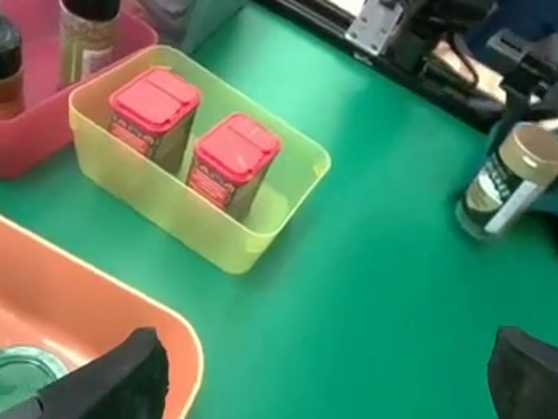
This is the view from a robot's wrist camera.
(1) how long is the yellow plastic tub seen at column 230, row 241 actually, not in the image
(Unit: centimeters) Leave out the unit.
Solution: 19.8
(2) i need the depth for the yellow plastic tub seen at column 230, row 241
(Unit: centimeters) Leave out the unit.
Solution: 39.3
